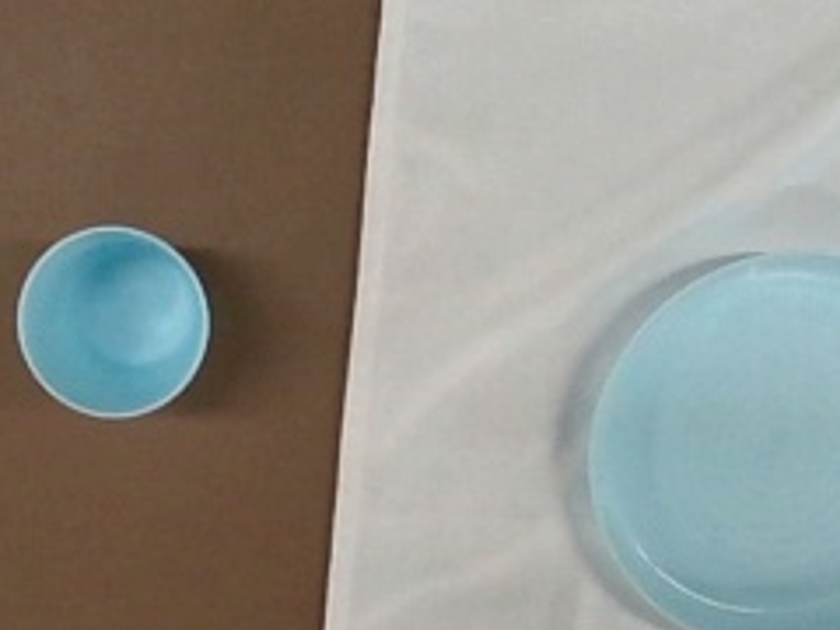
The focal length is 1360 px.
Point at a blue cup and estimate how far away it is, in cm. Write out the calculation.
Pixel: (110, 299)
Endpoints: (19, 322), (208, 322)
Span in the image = 208 - 19 = 189 px
Real span ≈ 8.5 cm
Distance = focal length × real span / span in the image = 1360 × 8.5 / 189 = 61.2 cm
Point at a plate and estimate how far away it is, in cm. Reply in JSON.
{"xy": [796, 418], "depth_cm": 62.4}
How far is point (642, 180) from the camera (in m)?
0.611
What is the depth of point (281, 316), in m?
0.627
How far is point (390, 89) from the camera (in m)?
0.607
